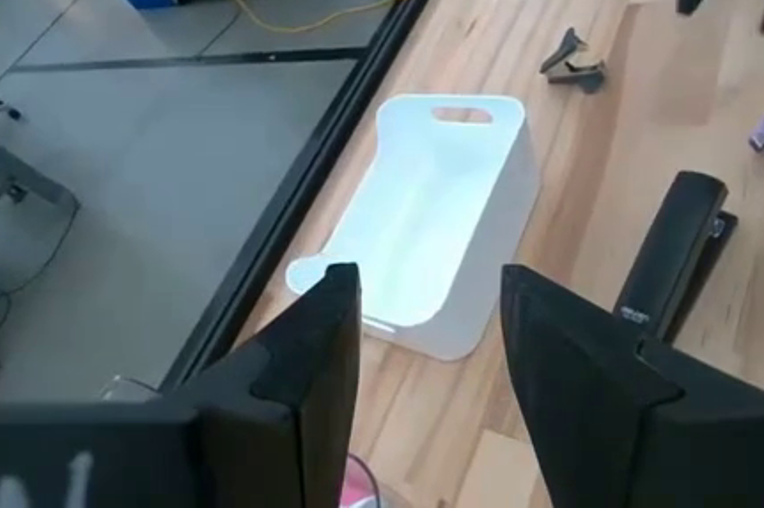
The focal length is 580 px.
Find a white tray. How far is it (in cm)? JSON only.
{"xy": [438, 209], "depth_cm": 50.9}
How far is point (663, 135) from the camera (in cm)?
45.4
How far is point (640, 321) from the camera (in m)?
0.34
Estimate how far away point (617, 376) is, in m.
0.06
